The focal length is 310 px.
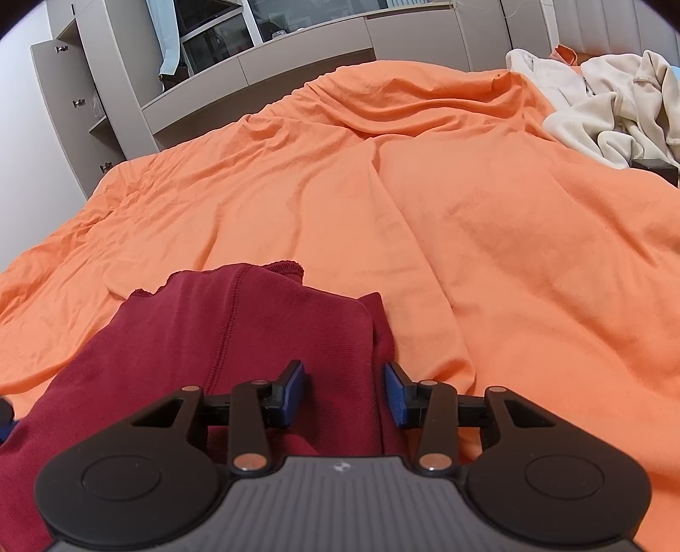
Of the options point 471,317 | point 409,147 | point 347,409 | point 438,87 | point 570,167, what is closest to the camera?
point 347,409

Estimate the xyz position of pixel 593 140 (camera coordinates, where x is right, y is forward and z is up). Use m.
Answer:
(0.328, 0.279, 0.204)

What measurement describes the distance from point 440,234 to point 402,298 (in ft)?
0.21

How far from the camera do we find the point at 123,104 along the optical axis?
52.02 inches

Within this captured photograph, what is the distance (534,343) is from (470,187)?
0.15 m

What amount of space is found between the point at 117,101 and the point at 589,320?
230.2 cm

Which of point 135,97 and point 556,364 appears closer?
point 556,364

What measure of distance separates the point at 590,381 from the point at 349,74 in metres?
0.75

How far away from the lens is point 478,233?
0.22m

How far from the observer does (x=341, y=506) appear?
4.6 centimetres

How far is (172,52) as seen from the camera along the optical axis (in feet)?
4.50

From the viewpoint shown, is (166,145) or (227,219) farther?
(166,145)

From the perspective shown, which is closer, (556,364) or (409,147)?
(556,364)

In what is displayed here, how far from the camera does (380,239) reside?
0.28m

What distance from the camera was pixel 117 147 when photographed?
170.7 cm

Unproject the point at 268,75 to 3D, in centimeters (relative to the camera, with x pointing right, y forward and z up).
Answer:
(-39.1, 131.9, 114.3)

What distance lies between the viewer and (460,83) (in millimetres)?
496

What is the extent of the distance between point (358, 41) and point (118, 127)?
60.52 inches

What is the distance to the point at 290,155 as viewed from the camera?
616 millimetres

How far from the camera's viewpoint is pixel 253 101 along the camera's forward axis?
1524mm

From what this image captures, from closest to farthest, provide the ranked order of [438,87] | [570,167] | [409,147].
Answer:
[570,167]
[409,147]
[438,87]

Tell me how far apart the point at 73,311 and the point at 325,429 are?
57.2 centimetres

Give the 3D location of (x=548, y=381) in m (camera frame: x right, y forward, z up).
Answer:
(0.109, 0.139, -0.046)
